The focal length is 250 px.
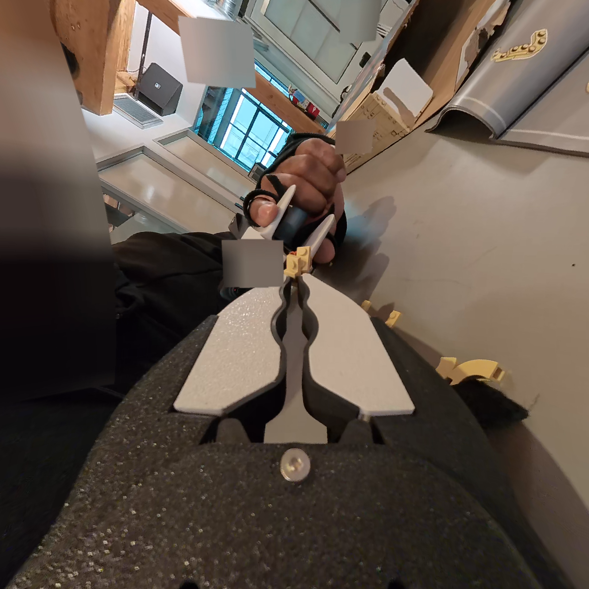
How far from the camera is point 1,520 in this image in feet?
0.531

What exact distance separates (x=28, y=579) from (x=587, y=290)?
6.91 inches

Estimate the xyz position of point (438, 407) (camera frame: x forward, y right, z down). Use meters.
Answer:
(0.065, 0.038, 0.030)

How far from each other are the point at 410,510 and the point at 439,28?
0.643 meters

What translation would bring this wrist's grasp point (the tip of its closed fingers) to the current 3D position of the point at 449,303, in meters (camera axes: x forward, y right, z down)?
(0.005, 0.094, 0.015)

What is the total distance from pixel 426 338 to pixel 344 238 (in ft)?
0.732

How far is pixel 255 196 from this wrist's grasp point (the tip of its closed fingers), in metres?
0.098

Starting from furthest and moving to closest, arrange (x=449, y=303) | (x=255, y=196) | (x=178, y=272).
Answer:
(x=178, y=272)
(x=255, y=196)
(x=449, y=303)

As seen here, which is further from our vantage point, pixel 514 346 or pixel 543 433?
pixel 514 346

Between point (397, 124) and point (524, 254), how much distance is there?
0.293 m

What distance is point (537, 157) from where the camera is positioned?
149mm

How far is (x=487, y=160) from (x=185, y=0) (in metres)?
4.941

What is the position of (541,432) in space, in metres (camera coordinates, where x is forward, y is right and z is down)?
(0.089, 0.089, 0.050)

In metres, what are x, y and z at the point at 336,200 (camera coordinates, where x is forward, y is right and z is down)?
(0.247, 0.042, -0.094)

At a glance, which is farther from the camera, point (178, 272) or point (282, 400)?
point (178, 272)

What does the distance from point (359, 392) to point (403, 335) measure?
11.4 cm

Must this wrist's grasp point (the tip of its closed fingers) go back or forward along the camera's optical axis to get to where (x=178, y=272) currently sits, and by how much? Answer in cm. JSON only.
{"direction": "forward", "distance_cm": 21.4}

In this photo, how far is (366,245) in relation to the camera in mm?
280

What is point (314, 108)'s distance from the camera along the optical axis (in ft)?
8.473

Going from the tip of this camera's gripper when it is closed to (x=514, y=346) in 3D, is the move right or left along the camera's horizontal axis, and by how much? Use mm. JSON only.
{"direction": "right", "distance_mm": 98}

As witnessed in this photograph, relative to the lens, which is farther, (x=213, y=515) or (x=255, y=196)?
(x=255, y=196)

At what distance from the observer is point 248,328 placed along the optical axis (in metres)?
0.089

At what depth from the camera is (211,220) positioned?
9.818ft

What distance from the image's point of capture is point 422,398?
0.067m

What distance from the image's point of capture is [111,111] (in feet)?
9.938

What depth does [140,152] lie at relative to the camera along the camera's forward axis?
117.02 inches

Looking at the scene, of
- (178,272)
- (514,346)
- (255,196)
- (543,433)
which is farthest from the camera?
(178,272)
